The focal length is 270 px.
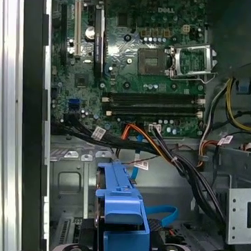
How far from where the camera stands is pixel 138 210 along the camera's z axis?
12.7cm

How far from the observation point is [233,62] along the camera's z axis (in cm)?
37.8

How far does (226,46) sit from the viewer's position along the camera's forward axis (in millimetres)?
397

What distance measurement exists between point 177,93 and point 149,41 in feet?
0.304

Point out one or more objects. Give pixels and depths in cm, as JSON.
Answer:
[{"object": "disk", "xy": [121, 210], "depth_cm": 12.7}]

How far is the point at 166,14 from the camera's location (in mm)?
442

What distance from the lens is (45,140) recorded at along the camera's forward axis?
271 mm

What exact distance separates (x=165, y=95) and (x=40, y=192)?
253 mm

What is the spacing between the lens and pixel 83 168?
43.8cm

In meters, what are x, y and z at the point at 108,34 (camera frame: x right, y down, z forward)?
(-0.028, -0.143, 0.430)

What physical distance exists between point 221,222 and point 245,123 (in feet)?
0.645

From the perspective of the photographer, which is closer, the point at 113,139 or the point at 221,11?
the point at 113,139

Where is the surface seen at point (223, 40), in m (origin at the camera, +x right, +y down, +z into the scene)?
(0.141, -0.123, 0.406)

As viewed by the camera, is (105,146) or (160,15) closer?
(105,146)

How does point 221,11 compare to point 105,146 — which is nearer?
point 105,146

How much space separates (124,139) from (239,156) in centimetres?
14.4

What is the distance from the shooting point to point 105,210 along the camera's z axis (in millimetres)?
129

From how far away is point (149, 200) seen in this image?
458 mm
